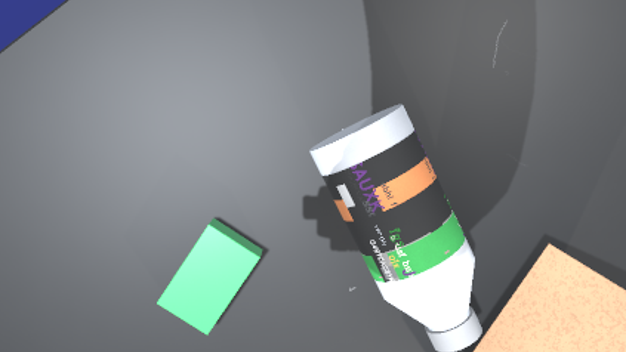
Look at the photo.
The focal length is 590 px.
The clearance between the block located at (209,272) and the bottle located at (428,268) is 0.06m.
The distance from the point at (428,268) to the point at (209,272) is 0.13m.
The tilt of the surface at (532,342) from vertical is 46°.
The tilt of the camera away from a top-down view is 7°.
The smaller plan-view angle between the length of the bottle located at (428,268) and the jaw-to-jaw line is 62°.
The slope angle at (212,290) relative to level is 0°.
